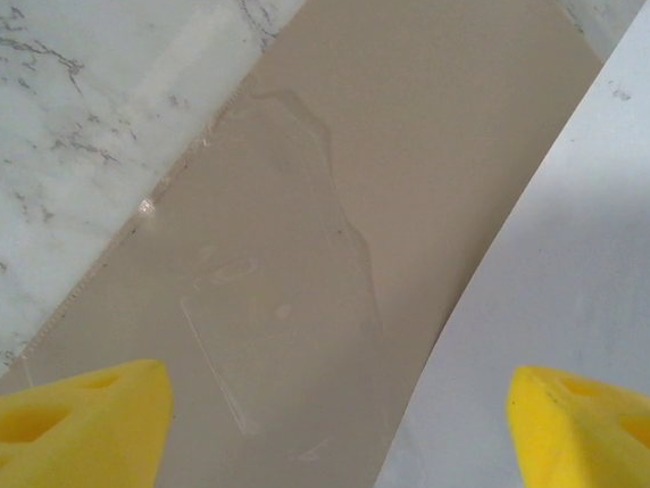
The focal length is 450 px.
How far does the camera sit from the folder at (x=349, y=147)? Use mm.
203 mm
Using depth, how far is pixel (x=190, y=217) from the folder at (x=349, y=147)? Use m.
0.077 m
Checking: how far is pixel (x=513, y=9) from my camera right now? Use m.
0.230 m
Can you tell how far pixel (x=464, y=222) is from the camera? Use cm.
22.5 cm
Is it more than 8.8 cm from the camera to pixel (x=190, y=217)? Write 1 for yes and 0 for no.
1
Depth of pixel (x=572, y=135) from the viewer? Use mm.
207 mm
